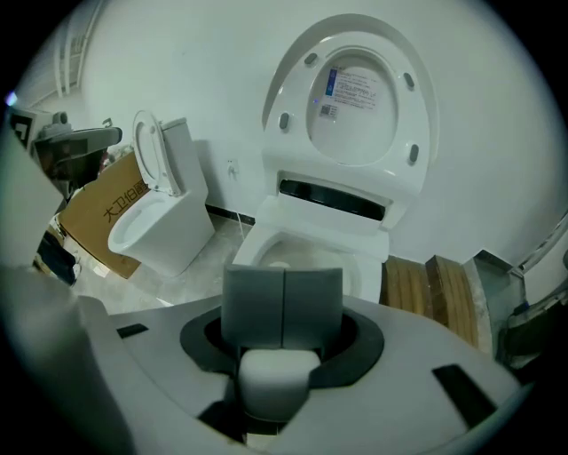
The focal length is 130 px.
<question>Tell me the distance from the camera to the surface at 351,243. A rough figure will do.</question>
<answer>About 35 cm.</answer>
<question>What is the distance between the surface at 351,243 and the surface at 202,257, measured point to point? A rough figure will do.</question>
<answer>About 85 cm.</answer>
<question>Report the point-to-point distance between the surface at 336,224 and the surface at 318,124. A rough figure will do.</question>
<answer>About 28 cm.</answer>
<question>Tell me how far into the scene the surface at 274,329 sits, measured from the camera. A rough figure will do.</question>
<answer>About 6 cm.</answer>
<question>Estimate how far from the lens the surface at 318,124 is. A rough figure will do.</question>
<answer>About 31 cm.</answer>
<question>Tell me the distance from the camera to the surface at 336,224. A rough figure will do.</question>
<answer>About 35 cm.</answer>
